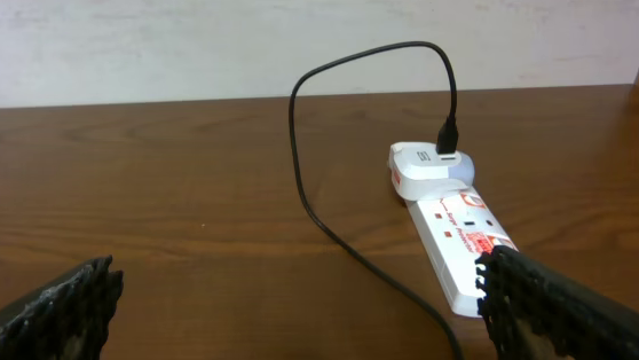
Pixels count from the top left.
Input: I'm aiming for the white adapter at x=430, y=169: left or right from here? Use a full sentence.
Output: Relative to the gripper, the white adapter at x=430, y=169 is on the right.
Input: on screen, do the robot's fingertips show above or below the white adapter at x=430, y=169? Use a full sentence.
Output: The robot's fingertips appear below the white adapter at x=430, y=169 in the frame.
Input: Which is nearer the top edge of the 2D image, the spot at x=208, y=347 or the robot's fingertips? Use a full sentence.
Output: The robot's fingertips are closer to the top edge than the spot at x=208, y=347.
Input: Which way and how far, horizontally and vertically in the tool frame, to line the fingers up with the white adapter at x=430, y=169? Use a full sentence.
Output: To line the gripper up with the white adapter at x=430, y=169 in its own frame, it should move 129 millimeters to the right and 86 millimeters down.
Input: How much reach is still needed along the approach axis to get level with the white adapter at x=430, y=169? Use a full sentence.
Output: The forward distance from the fingertips along the gripper's pointing direction to the white adapter at x=430, y=169 is 235 millimeters.
